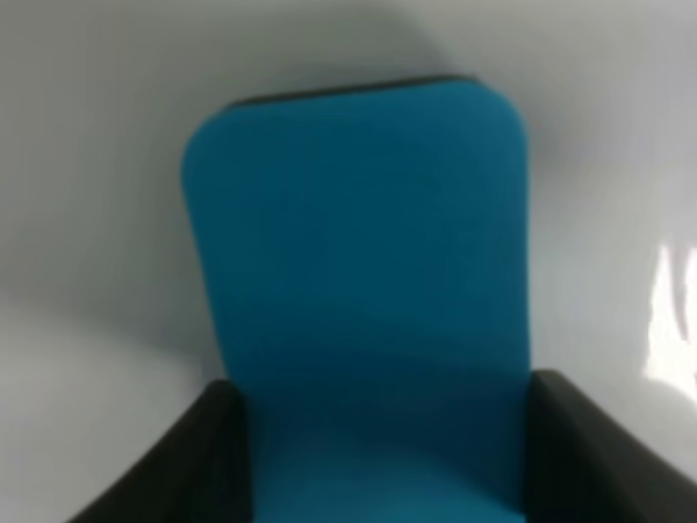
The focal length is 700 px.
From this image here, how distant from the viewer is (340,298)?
11.0 cm

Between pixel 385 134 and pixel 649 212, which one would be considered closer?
pixel 385 134

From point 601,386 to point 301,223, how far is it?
0.257ft

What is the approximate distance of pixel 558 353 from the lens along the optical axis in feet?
0.473

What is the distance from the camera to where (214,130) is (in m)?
0.105

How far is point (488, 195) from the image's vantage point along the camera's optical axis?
10.6cm

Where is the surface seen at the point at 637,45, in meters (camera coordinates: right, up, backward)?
(0.051, 0.038, -0.125)

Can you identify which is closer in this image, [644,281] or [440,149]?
[440,149]

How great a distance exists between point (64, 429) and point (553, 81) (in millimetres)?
122

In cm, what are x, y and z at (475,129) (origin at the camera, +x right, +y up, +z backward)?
(1.9, 1.9, -10.4)

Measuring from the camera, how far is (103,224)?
0.451 ft

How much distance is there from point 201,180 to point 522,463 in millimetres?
69

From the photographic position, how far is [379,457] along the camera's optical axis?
0.385ft

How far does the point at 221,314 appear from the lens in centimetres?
11.1

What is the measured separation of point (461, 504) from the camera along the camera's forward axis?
0.120 meters

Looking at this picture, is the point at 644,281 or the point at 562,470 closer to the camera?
the point at 562,470

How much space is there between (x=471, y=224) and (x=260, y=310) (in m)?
0.035

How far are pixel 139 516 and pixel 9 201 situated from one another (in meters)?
0.080

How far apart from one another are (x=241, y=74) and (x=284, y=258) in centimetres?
3.9

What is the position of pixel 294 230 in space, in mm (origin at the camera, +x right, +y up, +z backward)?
(-8, 5, -108)

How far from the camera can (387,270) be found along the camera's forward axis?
10.9 centimetres
